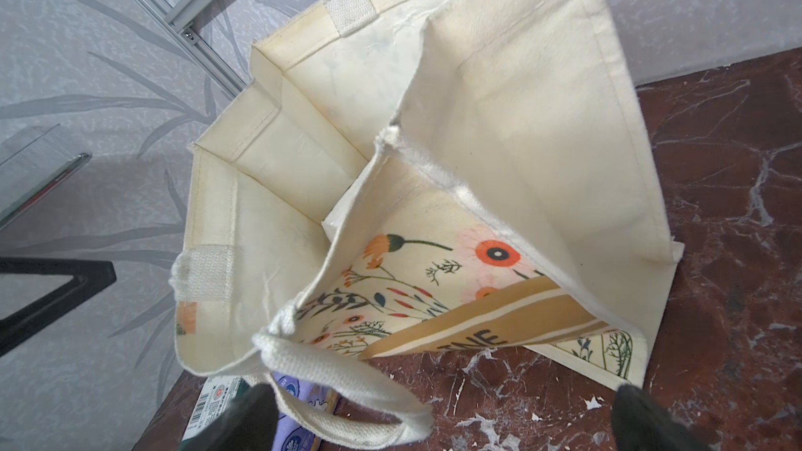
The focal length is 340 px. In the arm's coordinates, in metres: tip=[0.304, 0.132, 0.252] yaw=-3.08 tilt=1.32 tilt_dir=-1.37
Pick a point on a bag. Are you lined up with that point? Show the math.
Bag: pixel (434, 121)
Spot straight below the gripper: below the image
Gap right in the image ~ 0.011 m
Gap up in the image ~ 0.087 m
Image right, in the arm's axes = (cos(yaw), sin(yaw)) = (cos(-3.08), sin(-3.08)) = (-0.998, -0.062)
Image up, in the arm's axes = (-sin(yaw), cos(yaw)) = (0.062, -0.998)
Move = gap right * image right + gap up * image up = 0.011 * (-0.998, -0.062) + 0.087 * (0.062, -0.998) = (-0.006, -0.088) m
New position = tip + move = (0.304, 0.132) + (-0.006, -0.088) = (0.298, 0.044) m
Length of the move = sqrt((-0.006)**2 + (-0.088)**2) = 0.088 m
Lined up (within 0.02 m)? 0.088 >= 0.02, so no
